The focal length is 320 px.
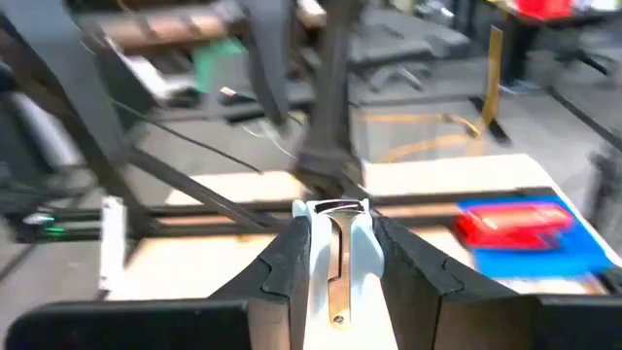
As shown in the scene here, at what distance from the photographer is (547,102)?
218.9 cm

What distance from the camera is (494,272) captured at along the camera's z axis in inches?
17.75

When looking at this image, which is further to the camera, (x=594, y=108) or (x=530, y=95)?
(x=530, y=95)

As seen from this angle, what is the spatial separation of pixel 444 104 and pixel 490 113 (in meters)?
0.32

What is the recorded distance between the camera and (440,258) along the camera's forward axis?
7.4 centimetres

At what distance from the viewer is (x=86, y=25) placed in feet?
0.45

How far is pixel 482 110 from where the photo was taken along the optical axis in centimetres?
220.6

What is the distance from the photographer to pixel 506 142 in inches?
73.79

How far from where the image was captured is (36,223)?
541 millimetres

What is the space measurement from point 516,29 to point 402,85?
0.86 meters

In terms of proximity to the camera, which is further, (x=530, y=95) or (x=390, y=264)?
(x=530, y=95)

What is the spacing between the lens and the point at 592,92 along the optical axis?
7.211 feet

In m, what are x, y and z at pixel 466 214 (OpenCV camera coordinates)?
(0.228, 0.058, 0.477)

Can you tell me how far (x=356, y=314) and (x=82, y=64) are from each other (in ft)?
0.47

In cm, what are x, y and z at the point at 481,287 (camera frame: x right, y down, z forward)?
(3.2, 2.2, 6.0)

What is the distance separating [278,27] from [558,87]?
2.90 m

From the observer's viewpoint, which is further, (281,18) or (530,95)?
(530,95)

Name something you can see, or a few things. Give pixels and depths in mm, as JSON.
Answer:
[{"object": "silvery staple remover", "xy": [335, 247], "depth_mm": 103}]
